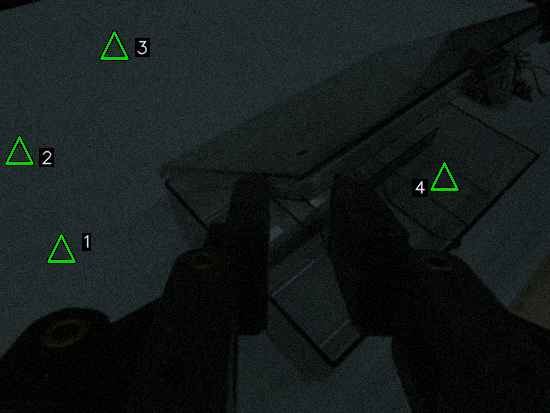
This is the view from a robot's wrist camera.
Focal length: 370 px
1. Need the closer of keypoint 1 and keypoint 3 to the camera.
Keypoint 1
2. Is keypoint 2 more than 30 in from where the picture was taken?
No
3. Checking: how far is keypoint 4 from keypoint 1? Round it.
Approximately 10 in
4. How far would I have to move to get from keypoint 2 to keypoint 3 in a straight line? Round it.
Approximately 6 in
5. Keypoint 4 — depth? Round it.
Approximately 11 in
